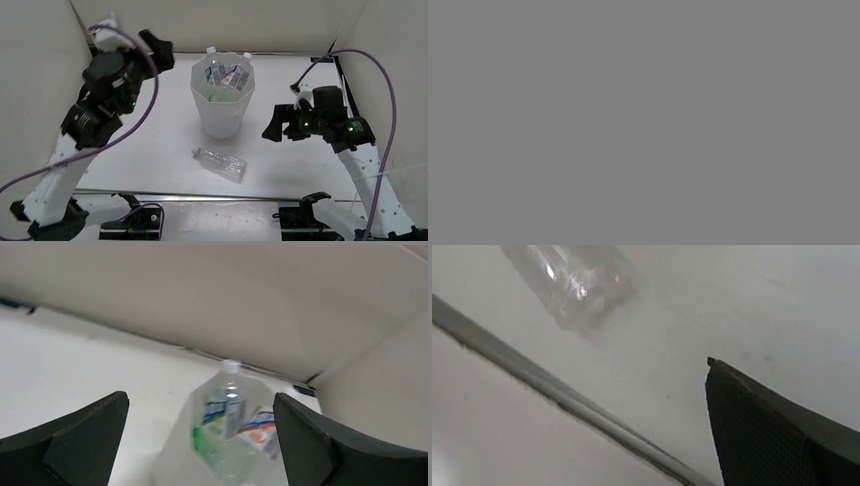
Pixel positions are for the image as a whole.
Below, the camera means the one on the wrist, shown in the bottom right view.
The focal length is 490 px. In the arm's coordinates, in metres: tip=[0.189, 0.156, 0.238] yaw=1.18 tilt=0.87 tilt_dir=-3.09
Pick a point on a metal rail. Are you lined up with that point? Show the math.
Metal rail: pixel (491, 343)
Spot straight below the gripper: (717, 302)
Offset right in the picture ≈ -0.205 m
Offset up in the picture ≈ -0.050 m
Picture right, in the arm's axes = (cos(yaw), sin(yaw)) = (cos(1.18), sin(1.18)) = (0.381, 0.925)
Picture up, in the arm's axes = (-sin(yaw), cos(yaw)) = (-0.925, 0.381)
Move = offset right × picture right + offset up × picture up = -0.205 × (0.381, 0.925) + (-0.050) × (-0.925, 0.381) = (-0.032, -0.209) m
New position = tip + move = (0.189, 0.156) + (-0.032, -0.209) = (0.157, -0.053) m
Length of the move = √((-0.032)² + (-0.209)²) = 0.211 m
Lined up (within 0.02 m)? 0.211 ≥ 0.02, so no
